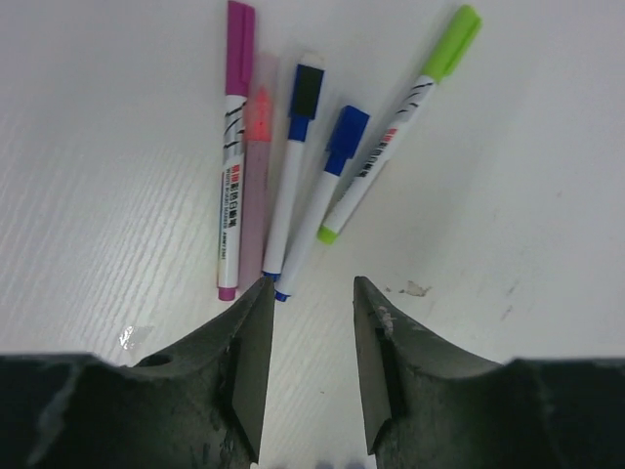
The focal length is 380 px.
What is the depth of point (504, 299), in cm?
23.6
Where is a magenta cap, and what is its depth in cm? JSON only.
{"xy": [241, 15], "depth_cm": 16.5}
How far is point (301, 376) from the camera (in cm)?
21.6
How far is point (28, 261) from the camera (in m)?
0.176
